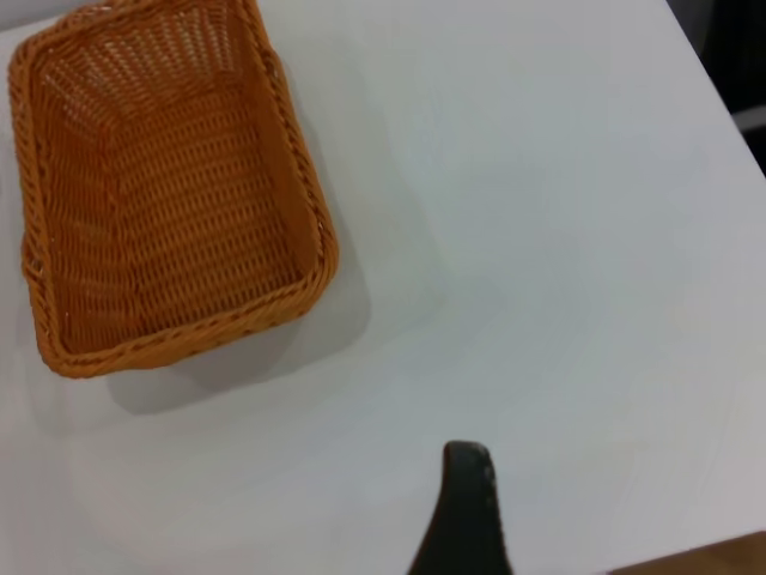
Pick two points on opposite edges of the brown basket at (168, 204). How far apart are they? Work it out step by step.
Physical size ≈ 19.8 cm
Opposite edges: (22, 219), (299, 130)
Size in the image = √((299 − 22)² + (219 − 130)²) = 291 px
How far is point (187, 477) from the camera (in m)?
0.501
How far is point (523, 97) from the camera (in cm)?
58.6
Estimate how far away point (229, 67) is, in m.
0.636
